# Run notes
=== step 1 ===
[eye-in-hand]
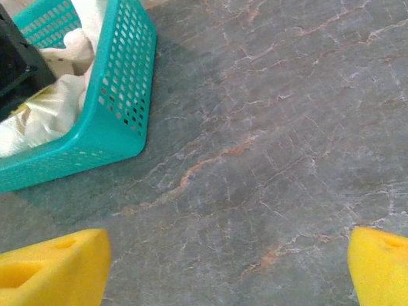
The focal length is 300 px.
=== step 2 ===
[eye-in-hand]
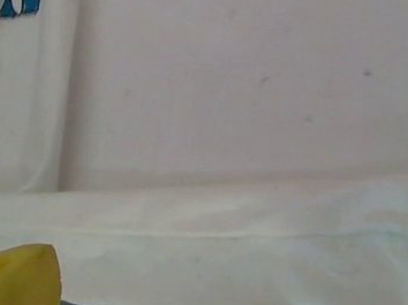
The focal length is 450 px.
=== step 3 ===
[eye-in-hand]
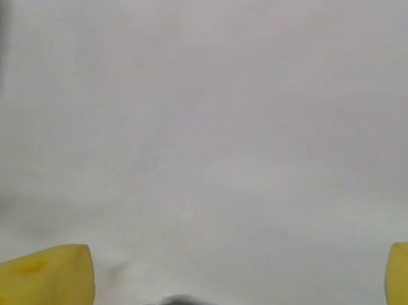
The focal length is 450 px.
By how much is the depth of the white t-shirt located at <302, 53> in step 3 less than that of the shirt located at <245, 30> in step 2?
5.4 cm
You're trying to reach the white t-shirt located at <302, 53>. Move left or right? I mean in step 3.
right
